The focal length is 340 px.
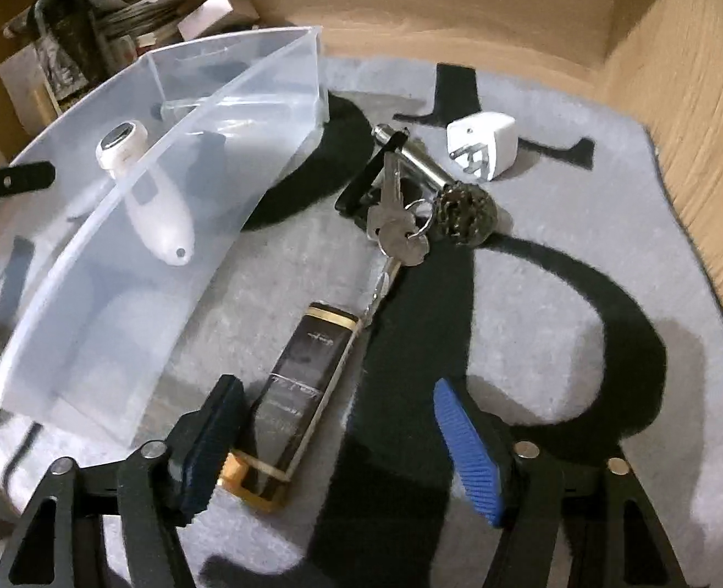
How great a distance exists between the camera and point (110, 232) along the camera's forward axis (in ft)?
0.262

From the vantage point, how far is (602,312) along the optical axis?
13.7 cm

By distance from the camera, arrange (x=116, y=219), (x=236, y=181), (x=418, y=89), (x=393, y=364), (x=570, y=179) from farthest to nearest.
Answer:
(x=418, y=89) → (x=570, y=179) → (x=236, y=181) → (x=393, y=364) → (x=116, y=219)

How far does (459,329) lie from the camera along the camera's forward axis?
5.28 inches

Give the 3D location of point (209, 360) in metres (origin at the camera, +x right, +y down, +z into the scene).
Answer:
(-0.061, 0.027, 0.126)

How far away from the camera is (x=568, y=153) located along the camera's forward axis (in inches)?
8.51

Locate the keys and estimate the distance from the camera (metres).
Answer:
(395, 214), 0.163 metres

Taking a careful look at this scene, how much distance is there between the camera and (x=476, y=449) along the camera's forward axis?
7.7 cm

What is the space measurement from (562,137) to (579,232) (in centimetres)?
12.1

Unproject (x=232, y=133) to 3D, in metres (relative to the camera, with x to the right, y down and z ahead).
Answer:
(-0.056, -0.072, 0.131)

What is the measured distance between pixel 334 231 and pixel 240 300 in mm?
57

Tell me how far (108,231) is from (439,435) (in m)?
0.127

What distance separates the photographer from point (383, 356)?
128 millimetres

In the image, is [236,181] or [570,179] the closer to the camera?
[236,181]

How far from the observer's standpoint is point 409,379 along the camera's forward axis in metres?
0.122

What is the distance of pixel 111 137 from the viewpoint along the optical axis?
0.570ft

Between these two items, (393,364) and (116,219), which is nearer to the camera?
(116,219)

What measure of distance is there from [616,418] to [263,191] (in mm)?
211
